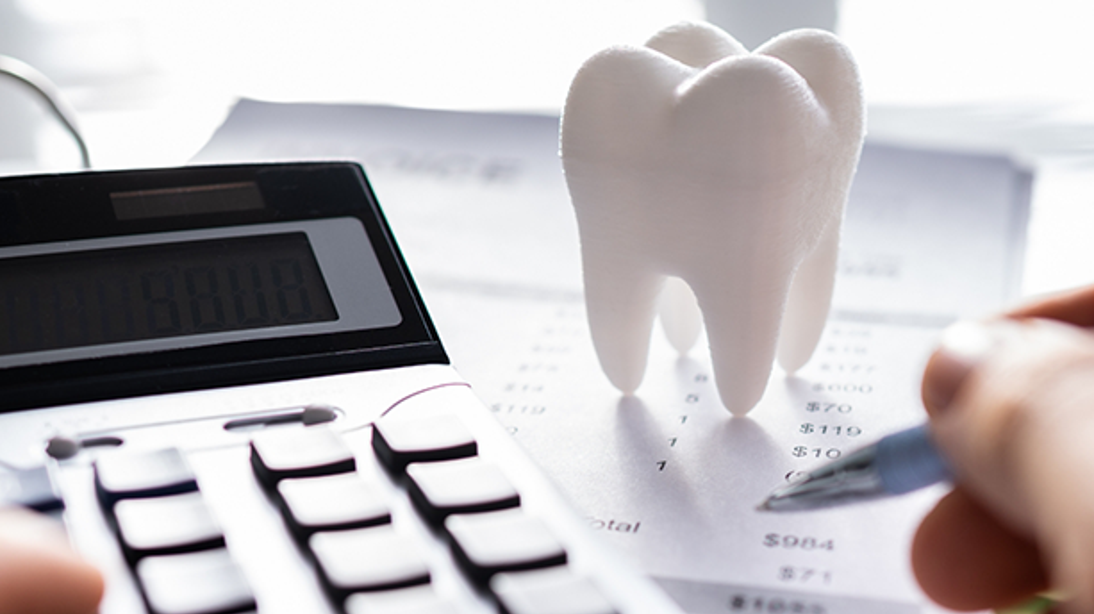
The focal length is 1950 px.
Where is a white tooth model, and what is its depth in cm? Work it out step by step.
Pixel: (711, 197)
Opposite edges: (725, 404), (729, 36)
Apparent size = √((729 − 725)² + (404 − 36)²) = 368 px
Real size ≈ 5.4 cm
Depth = focal length × real size ÷ apparent size = 1950 × 5.4 ÷ 368 = 28.6 cm
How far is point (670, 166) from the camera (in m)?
0.283
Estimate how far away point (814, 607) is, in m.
0.258
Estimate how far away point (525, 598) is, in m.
0.226
